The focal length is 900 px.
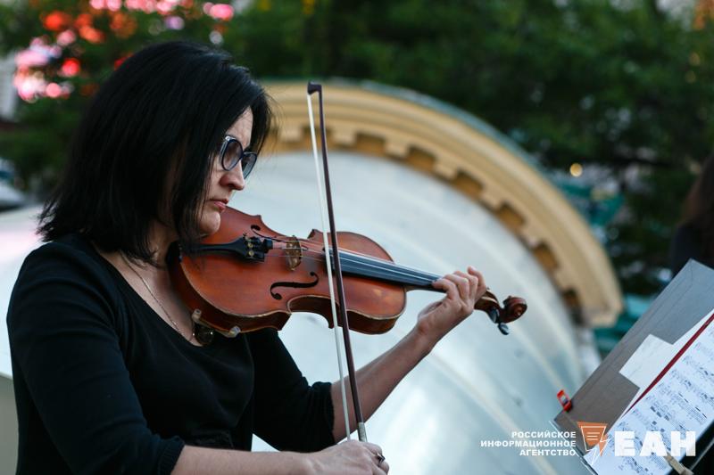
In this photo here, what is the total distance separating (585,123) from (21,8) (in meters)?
4.86

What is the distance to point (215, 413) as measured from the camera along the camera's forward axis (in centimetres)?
169

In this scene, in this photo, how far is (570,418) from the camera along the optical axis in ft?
6.81

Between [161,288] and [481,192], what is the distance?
14.2 feet

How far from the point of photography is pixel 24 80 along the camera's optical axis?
7.30 m

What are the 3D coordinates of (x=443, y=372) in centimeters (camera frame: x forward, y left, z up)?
(290, -28, -44)

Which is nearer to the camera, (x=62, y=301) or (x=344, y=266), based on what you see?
(x=62, y=301)

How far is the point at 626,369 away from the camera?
200 cm

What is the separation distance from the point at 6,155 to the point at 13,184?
30 cm

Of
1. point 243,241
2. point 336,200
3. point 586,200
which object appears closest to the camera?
point 243,241

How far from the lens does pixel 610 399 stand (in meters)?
1.97

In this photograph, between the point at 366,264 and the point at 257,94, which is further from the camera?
the point at 366,264

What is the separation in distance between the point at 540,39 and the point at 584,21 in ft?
1.88

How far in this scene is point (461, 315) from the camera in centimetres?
204

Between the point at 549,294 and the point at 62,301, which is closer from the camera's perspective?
the point at 62,301

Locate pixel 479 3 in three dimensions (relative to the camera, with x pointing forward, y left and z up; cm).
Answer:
(809, -111, 212)

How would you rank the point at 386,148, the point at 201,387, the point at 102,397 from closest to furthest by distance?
the point at 102,397
the point at 201,387
the point at 386,148

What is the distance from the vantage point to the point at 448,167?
578cm

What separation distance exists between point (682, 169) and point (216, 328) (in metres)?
7.28

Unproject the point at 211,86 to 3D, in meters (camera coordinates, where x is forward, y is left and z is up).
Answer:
(1.72, 0.28, 0.29)

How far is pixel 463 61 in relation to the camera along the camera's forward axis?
800 centimetres

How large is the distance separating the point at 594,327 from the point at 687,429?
444 centimetres

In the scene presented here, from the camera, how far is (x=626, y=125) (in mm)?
8156
